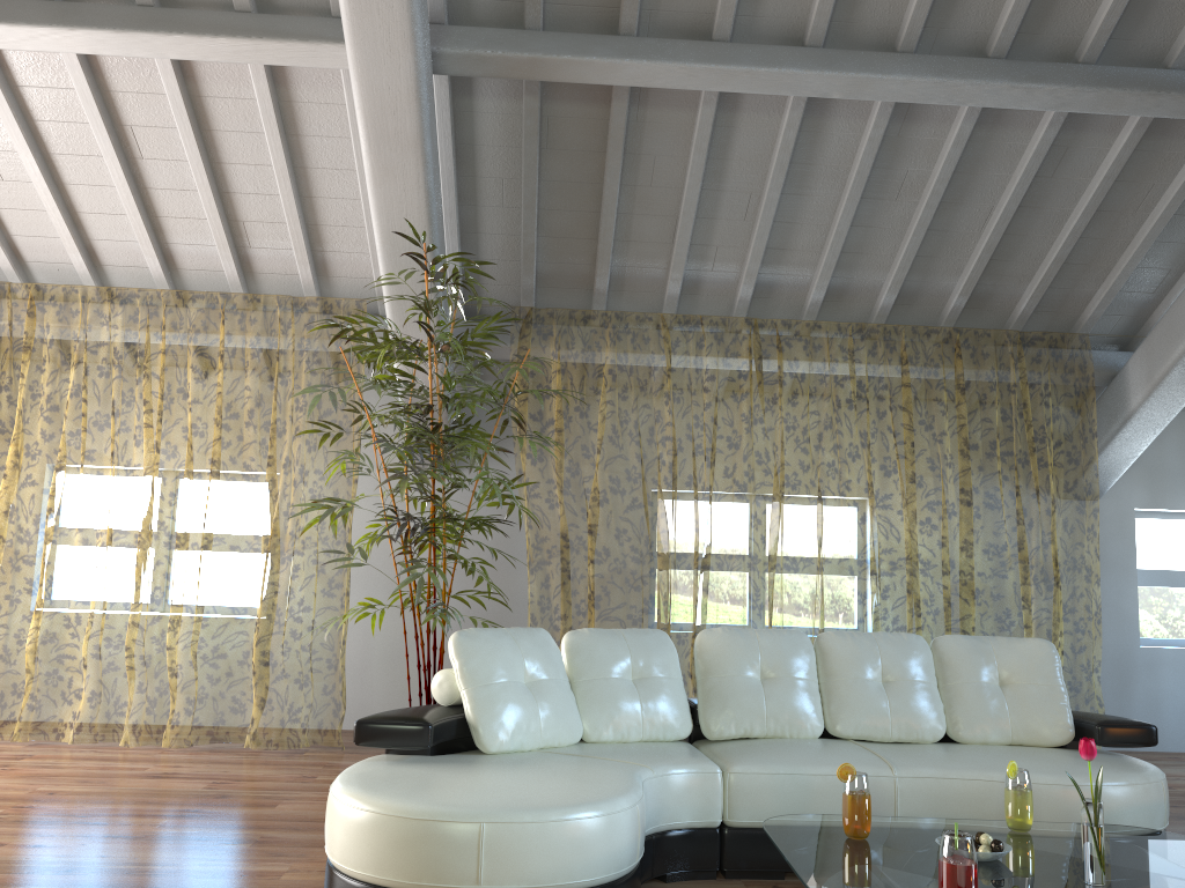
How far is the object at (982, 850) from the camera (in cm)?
254.5
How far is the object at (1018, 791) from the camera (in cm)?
285.9
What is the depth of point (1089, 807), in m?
2.332
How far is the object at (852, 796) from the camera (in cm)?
270.8
